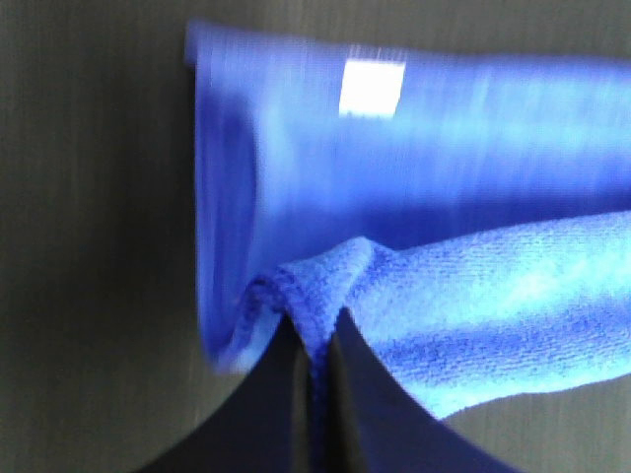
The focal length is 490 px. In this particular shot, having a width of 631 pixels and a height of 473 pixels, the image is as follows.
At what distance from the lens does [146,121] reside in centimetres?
16.6

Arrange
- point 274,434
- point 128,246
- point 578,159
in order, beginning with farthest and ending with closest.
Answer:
1. point 578,159
2. point 128,246
3. point 274,434

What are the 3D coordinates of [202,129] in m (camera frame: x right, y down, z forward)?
(-0.039, -0.030, 0.170)

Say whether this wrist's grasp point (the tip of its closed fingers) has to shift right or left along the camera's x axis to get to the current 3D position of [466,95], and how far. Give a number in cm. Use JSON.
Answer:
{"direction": "right", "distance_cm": 6.4}

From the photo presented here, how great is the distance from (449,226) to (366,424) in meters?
0.144

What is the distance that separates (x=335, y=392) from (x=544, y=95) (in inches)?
7.17

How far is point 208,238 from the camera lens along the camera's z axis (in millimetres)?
174

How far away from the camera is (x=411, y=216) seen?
7.83 inches

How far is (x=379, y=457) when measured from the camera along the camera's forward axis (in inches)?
2.43

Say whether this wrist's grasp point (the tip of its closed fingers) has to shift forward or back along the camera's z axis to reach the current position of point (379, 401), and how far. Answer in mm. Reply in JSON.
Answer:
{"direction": "back", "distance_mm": 43}

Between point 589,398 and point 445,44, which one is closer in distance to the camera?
point 445,44

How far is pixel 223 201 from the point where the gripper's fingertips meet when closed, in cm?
7.2

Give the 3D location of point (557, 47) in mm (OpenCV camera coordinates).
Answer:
(115, -79, 232)

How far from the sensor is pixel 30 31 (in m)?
0.150

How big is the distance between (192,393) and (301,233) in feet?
0.236

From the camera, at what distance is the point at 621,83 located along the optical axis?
0.220 meters

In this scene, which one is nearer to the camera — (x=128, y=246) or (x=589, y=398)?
(x=128, y=246)

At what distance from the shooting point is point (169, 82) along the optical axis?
0.548 feet

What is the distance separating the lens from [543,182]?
214 millimetres

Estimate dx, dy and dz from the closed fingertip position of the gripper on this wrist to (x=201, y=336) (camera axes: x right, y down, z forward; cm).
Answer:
(-4.1, 1.3, 5.8)

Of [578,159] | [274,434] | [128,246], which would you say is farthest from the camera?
[578,159]

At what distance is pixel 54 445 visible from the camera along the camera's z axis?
0.540 feet

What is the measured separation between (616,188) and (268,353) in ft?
0.642

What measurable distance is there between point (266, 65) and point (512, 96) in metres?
0.107

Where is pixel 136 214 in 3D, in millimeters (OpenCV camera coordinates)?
(-61, 0, 167)

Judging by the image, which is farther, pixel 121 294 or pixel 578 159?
pixel 578 159

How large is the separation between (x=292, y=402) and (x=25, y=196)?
12.2 cm
